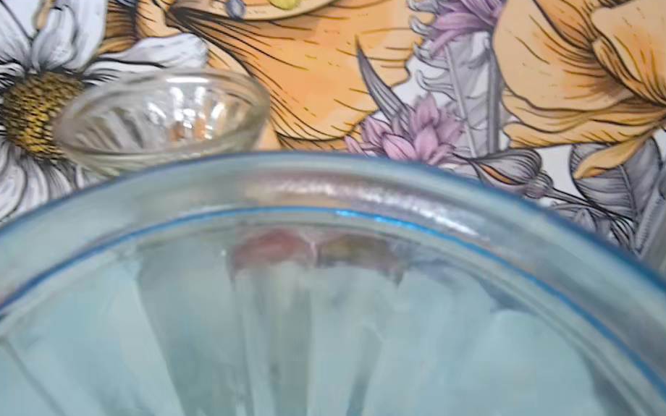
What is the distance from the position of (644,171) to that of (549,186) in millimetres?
74

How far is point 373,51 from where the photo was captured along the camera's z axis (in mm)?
402

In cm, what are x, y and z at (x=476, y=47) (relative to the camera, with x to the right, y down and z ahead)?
(10.6, -11.1, 39.8)

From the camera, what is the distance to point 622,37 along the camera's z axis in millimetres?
391

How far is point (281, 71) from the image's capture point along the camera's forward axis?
41.2cm

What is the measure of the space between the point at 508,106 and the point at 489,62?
0.129 feet

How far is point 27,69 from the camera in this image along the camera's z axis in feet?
1.385

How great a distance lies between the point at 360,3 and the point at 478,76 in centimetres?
10.7

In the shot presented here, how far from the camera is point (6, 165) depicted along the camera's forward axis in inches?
18.52

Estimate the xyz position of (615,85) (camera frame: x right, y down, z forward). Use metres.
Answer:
(0.214, -0.084, 0.407)

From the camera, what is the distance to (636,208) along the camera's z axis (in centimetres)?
46.1

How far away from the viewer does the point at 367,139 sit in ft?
1.440

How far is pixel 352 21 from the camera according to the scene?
1.285 feet

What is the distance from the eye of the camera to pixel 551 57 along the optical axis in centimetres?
40.0

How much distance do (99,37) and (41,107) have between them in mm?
93

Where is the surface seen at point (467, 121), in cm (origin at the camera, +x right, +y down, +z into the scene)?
(10.9, -6.4, 42.7)
